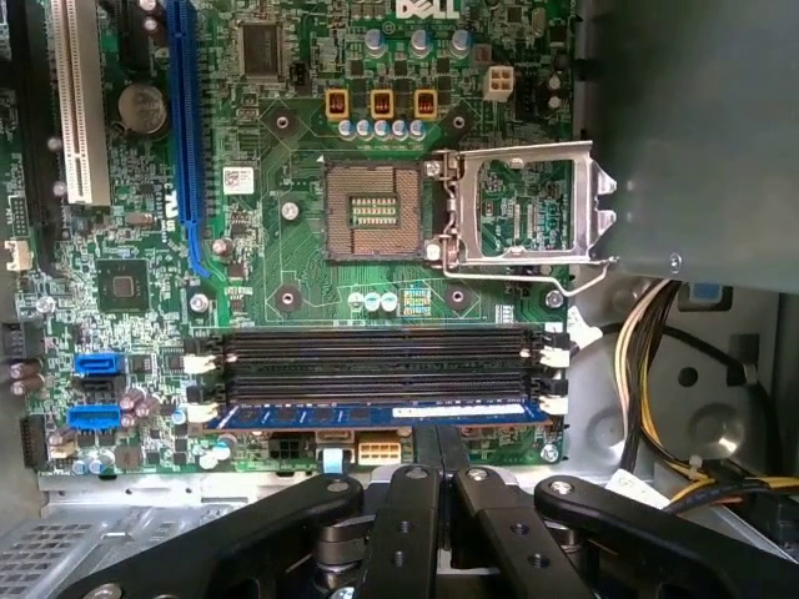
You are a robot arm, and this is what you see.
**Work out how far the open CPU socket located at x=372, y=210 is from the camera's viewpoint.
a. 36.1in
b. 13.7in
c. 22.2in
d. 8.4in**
d. 8.4in

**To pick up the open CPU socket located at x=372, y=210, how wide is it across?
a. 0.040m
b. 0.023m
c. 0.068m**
a. 0.040m

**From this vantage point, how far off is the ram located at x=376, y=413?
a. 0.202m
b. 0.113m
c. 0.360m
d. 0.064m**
a. 0.202m

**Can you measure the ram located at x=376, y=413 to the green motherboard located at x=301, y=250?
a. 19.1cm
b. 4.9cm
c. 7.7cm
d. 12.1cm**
c. 7.7cm

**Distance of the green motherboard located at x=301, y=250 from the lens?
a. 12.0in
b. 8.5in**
b. 8.5in

